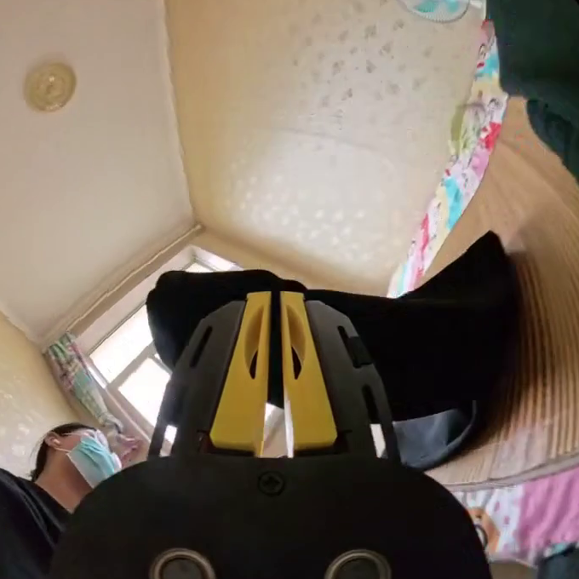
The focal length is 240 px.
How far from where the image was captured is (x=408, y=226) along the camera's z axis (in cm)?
152.0

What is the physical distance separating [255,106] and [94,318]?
2376 mm

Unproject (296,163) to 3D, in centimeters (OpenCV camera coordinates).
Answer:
(6.5, -94.1, 166.5)

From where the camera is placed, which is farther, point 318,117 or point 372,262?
point 372,262

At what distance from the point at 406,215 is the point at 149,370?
246.2cm

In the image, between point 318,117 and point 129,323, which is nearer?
point 318,117

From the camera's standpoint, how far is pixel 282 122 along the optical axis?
4.842 feet

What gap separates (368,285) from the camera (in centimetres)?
208.5

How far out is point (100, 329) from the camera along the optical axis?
192.7 centimetres

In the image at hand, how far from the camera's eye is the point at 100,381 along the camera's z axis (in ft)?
5.45

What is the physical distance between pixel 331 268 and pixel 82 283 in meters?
2.44

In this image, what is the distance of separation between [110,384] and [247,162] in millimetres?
2338

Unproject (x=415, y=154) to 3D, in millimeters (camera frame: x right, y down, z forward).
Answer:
(746, -791, 1179)

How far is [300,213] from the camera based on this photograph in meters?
1.97

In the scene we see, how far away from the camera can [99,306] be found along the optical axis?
1942 mm

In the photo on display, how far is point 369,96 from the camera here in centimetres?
108.7

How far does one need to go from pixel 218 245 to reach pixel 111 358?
1695 mm

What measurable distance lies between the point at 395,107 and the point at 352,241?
1.04 meters

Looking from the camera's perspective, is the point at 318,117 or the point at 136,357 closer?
the point at 318,117

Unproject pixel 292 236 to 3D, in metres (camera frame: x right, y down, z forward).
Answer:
(0.030, -0.494, 2.197)

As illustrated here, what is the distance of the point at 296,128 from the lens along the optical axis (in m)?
1.47
